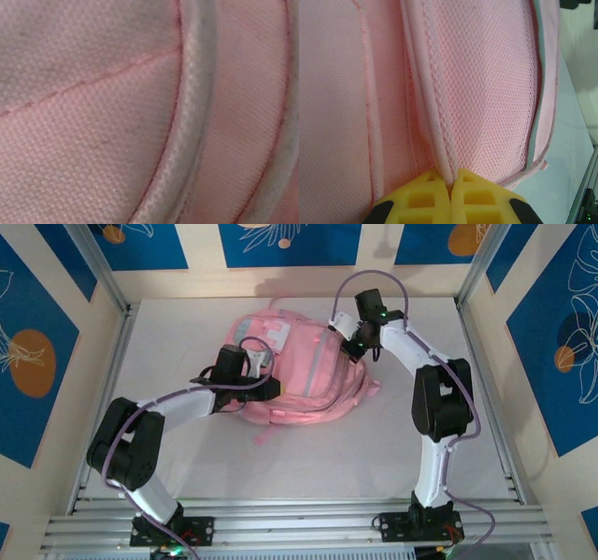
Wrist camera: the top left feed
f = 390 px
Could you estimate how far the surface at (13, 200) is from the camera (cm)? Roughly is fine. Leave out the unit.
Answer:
5
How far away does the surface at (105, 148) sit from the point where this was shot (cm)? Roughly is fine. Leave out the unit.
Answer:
5
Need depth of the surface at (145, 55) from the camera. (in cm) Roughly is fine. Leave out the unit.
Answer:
6
